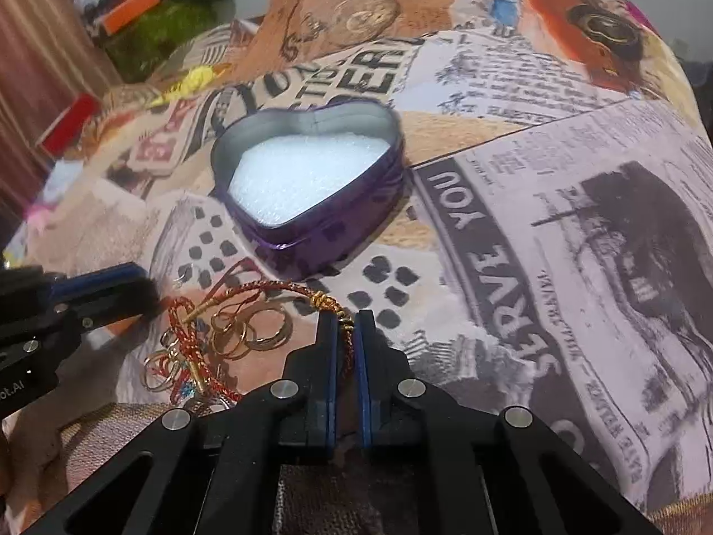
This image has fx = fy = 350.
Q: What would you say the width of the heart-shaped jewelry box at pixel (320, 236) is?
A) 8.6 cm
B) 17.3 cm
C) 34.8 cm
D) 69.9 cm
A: A) 8.6 cm
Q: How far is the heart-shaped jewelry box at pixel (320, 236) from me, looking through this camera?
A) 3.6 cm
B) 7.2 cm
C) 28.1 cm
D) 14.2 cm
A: D) 14.2 cm
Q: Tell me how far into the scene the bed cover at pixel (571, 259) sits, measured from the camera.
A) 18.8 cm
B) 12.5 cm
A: B) 12.5 cm
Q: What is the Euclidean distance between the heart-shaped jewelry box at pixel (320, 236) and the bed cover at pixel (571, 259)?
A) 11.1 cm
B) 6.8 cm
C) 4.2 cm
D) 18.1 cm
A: A) 11.1 cm
